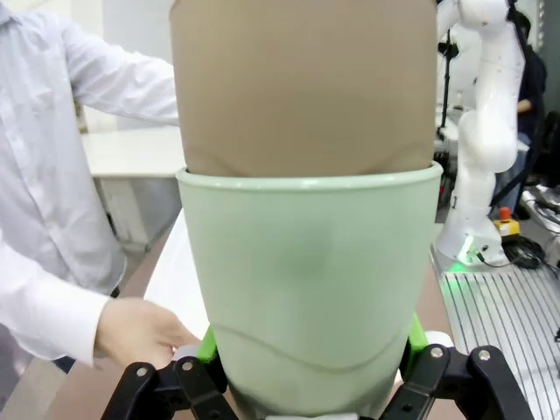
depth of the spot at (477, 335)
Around 58.3 centimeters
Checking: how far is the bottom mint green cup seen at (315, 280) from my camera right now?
Around 6.8 centimeters
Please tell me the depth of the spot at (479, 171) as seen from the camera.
Around 69.8 centimeters
